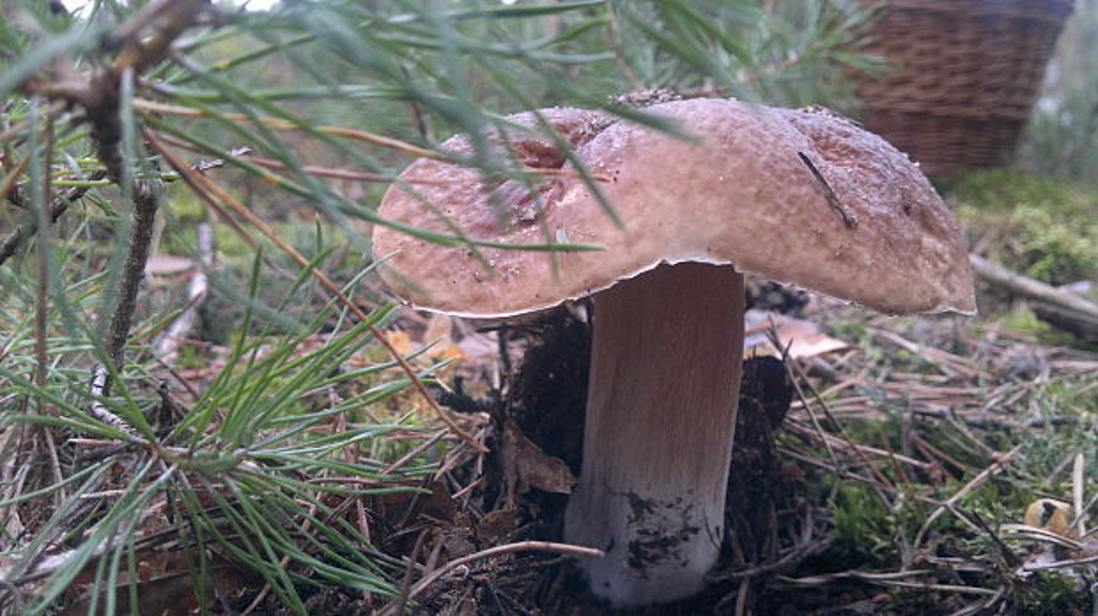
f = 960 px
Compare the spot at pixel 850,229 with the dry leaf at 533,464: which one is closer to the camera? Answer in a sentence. That would be the spot at pixel 850,229.
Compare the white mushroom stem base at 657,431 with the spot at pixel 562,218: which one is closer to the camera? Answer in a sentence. That would be the spot at pixel 562,218.
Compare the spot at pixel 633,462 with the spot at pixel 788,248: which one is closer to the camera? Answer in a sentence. That would be the spot at pixel 788,248.
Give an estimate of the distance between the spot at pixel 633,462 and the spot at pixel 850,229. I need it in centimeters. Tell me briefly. Roughly 8 cm.
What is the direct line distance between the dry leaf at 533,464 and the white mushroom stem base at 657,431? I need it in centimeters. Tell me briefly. Somewhere around 3 cm.
